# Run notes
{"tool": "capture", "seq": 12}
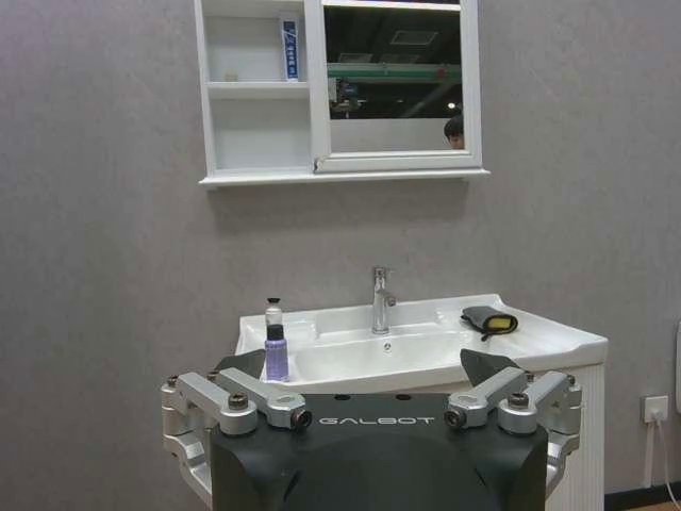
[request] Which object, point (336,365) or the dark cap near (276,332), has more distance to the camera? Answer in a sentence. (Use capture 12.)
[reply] Depth comparison of point (336,365) and the dark cap near (276,332): the farther is point (336,365).
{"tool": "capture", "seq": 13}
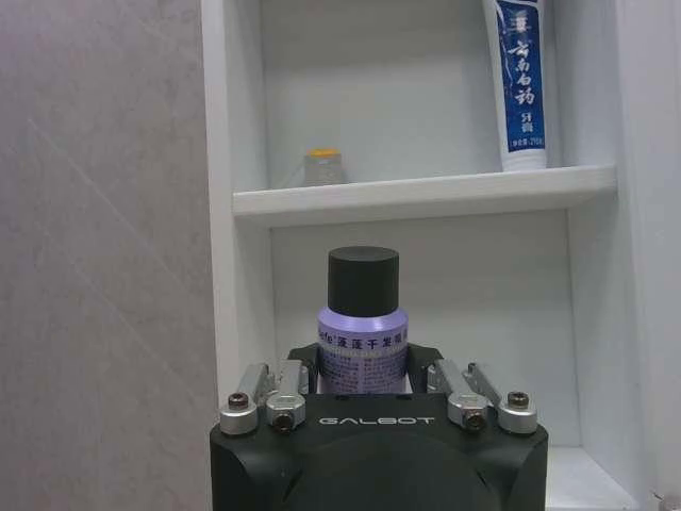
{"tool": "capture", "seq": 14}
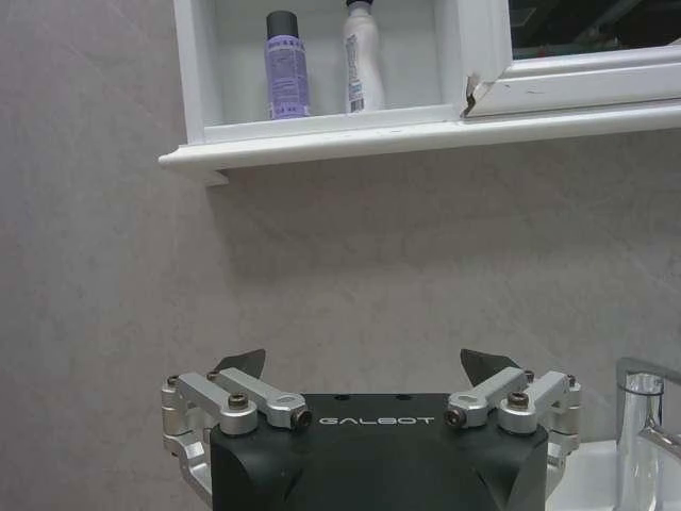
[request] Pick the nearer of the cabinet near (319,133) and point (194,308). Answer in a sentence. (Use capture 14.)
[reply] Of the cabinet near (319,133) and point (194,308), the lower depth value goes to the cabinet near (319,133).
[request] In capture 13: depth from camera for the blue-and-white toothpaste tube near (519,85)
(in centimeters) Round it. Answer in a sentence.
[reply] Along the camera's viewing axis, the blue-and-white toothpaste tube near (519,85) is 32cm out.
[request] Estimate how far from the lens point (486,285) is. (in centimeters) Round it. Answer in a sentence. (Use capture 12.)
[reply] The camera is separated from point (486,285) by 136cm.
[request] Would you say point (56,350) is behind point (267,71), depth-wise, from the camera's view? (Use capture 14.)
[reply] yes
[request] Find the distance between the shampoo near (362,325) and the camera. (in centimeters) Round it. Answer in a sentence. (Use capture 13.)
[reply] In camera coordinates, the shampoo near (362,325) has a depth of 18cm.
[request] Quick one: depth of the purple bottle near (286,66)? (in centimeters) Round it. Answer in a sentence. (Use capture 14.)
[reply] The picture puts the purple bottle near (286,66) at a depth of 44cm.
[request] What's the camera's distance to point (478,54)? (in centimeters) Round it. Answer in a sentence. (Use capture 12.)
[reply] The range from the camera to point (478,54) is 117cm.
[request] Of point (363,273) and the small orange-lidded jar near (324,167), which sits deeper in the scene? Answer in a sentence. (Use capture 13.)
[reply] Seen from the camera, of point (363,273) and the small orange-lidded jar near (324,167) the further one is the small orange-lidded jar near (324,167).
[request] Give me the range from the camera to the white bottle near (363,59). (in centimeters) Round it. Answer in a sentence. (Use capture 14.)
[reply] From where the picture was taken, the white bottle near (363,59) is about 47cm away.
